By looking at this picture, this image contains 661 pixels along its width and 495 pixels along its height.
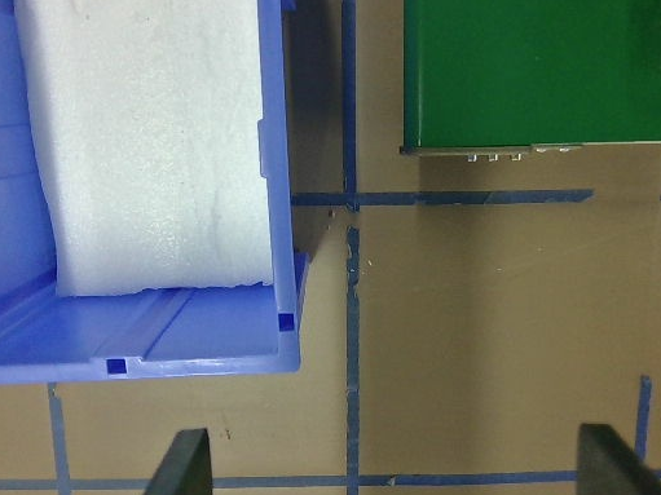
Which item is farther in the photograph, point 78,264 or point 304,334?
point 304,334

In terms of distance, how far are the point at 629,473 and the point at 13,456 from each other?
0.54 meters

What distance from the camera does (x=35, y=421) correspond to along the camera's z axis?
20.19 inches

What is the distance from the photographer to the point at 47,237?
43.7cm

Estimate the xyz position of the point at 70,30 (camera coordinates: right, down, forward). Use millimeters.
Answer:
(-171, -143, 397)

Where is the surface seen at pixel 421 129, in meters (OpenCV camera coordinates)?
(0.056, -0.073, 0.372)

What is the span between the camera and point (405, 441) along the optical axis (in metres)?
0.52

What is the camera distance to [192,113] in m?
0.41

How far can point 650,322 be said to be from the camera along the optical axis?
482 mm

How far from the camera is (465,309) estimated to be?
18.93 inches

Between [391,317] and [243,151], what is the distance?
0.18m

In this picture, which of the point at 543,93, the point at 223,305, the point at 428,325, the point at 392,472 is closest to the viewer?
the point at 543,93

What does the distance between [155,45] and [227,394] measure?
27.8cm

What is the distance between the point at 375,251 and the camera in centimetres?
46.8

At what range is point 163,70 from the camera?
1.322ft

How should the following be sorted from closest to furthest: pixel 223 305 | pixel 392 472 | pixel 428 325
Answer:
pixel 223 305, pixel 428 325, pixel 392 472

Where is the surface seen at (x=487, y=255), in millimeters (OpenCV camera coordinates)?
(122, 6, 468)

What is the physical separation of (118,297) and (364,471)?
25.3 centimetres

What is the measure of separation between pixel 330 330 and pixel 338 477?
0.14 m

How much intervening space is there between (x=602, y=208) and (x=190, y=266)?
12.28 inches

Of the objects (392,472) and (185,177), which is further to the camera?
(392,472)

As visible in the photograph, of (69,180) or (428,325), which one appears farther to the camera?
(428,325)

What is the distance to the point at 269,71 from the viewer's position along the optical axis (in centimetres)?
30.4
